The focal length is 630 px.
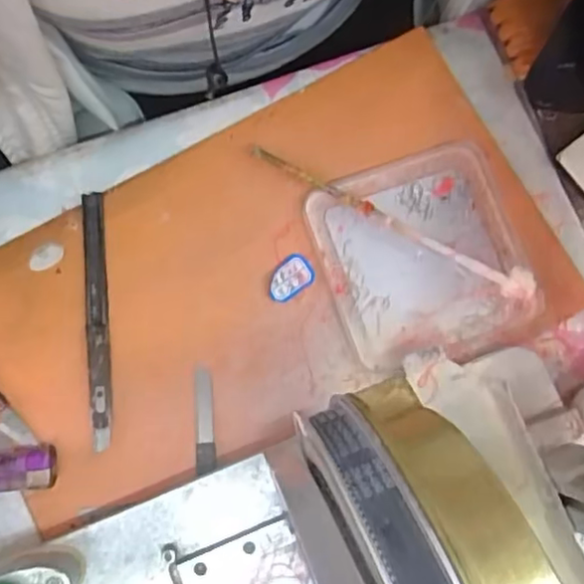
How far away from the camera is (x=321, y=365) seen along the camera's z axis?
1.150 feet

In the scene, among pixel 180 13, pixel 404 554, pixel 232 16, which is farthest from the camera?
pixel 232 16

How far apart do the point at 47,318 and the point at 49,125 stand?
108mm

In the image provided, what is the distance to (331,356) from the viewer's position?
351 mm

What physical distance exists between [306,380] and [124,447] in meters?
0.103

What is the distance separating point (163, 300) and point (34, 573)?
14.5 cm

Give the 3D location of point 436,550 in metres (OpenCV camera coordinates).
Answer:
(0.032, 0.058, 0.149)

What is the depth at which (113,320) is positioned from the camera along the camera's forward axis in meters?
0.342

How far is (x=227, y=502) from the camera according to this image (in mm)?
317

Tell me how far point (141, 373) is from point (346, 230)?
138mm

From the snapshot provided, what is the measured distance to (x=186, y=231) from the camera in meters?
0.352

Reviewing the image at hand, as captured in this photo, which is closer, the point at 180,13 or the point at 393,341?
the point at 180,13

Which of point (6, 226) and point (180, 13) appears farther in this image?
point (6, 226)

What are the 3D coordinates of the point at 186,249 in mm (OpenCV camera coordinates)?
(-60, -24, 351)

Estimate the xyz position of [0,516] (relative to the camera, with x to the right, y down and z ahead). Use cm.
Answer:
(-15.2, 11.7, 32.4)

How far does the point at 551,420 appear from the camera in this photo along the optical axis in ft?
1.106

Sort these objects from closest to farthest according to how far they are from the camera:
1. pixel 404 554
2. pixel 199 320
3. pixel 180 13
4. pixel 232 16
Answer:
pixel 404 554 → pixel 180 13 → pixel 232 16 → pixel 199 320

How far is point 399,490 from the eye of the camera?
0.523ft

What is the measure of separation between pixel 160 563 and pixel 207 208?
185mm

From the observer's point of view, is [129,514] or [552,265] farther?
[552,265]

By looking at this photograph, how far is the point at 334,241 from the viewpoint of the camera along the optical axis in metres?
0.357

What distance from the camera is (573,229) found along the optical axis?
37.6 centimetres

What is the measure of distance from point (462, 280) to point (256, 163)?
132 mm
